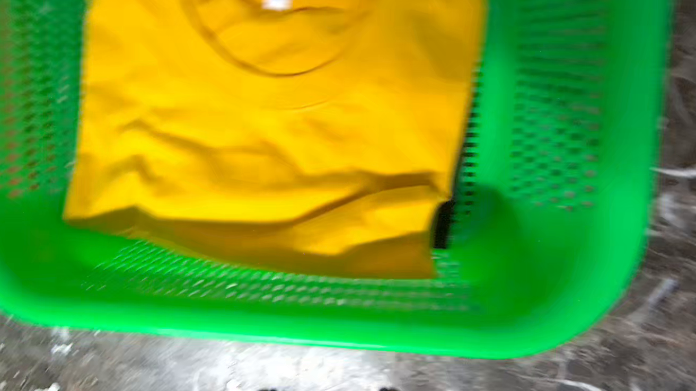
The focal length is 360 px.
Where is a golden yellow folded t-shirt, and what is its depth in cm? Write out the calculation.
Pixel: (270, 110)
Edge pixels: (81, 76), (475, 76)
Apparent size = 475 - 81 = 394 px
Real size: about 24.4 cm
Distance = focal length * real size / apparent size = 360 * 24.4 / 394 = 22.3 cm
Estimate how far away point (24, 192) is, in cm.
22.1
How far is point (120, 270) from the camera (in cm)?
21.8
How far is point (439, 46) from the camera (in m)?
0.209
